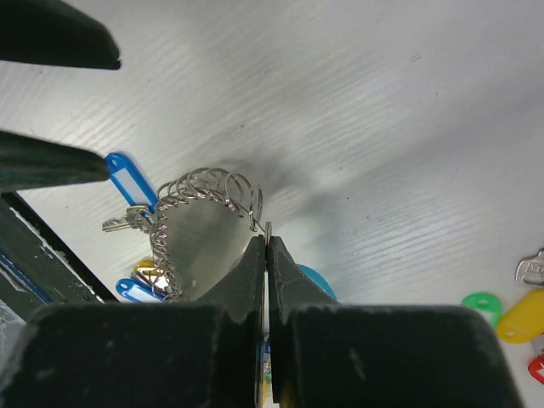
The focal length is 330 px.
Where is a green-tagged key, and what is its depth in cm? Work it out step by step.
Pixel: (486, 303)
Edge pixels: (471, 295), (500, 315)
Span in pixels = sqrt((500 - 471)**2 + (315 - 295)**2) = 35 px
Actual span ~ 2.2 cm
Depth = focal length * actual span / span in pixels = 330 * 2.2 / 35 = 20.7 cm
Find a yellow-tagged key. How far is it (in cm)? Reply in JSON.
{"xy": [522, 323], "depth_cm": 19.4}
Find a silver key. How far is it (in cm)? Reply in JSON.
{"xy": [529, 272], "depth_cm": 18.0}
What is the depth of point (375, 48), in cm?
14.8
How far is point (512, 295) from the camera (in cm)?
19.0
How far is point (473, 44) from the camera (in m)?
0.138
